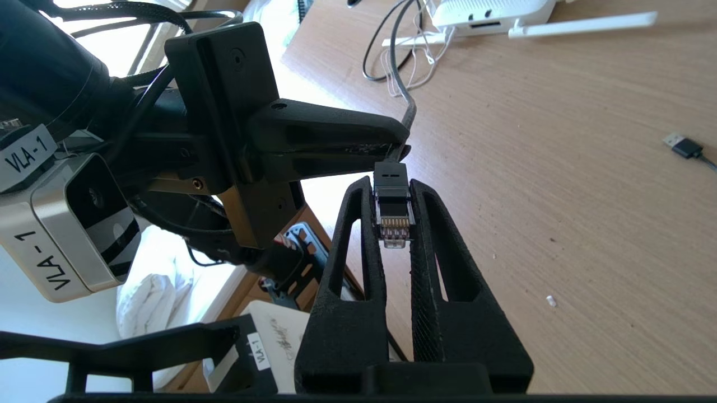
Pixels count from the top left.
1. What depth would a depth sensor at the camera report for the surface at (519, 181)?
About 435 millimetres.
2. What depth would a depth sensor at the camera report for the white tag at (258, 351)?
About 313 millimetres.
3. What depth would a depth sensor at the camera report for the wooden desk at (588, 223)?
About 366 millimetres.
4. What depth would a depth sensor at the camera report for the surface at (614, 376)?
About 313 millimetres.
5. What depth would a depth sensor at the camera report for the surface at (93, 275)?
About 142 millimetres.
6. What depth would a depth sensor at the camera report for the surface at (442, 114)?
About 566 millimetres.
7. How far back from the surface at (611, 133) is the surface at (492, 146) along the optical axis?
About 101 millimetres.
